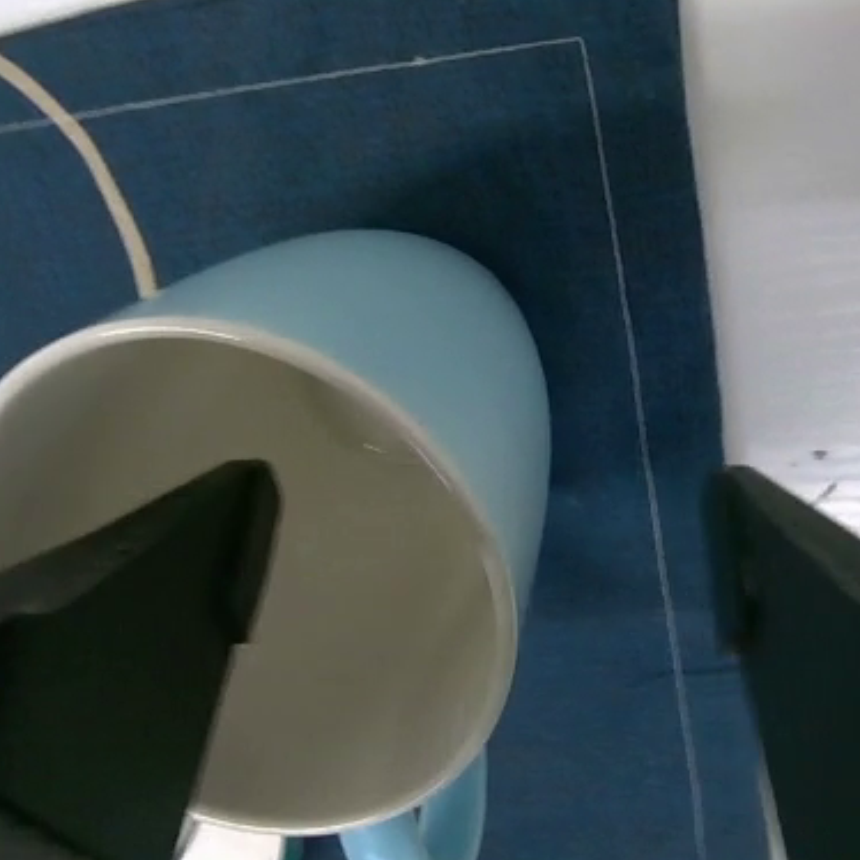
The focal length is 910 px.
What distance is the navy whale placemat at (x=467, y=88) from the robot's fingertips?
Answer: 89 millimetres
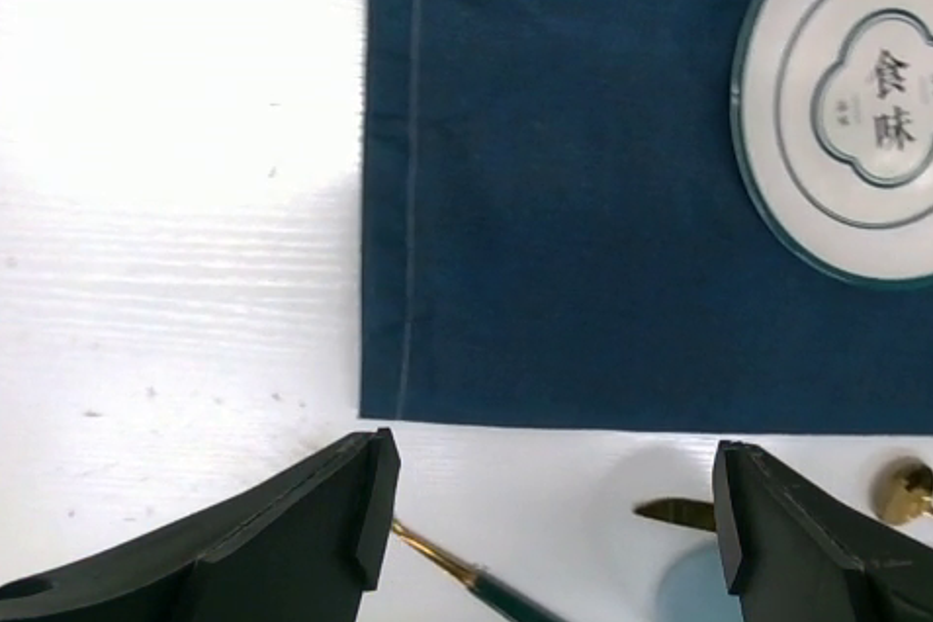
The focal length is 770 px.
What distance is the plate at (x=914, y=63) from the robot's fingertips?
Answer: 304 millimetres
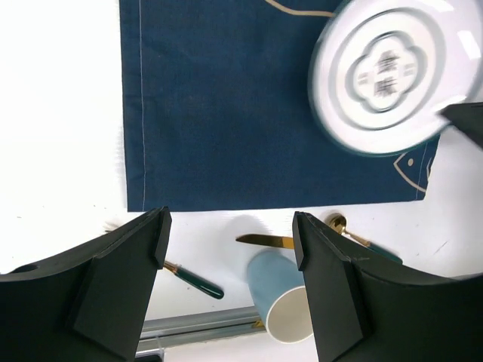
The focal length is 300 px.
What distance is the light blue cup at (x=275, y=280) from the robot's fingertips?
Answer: 243 millimetres
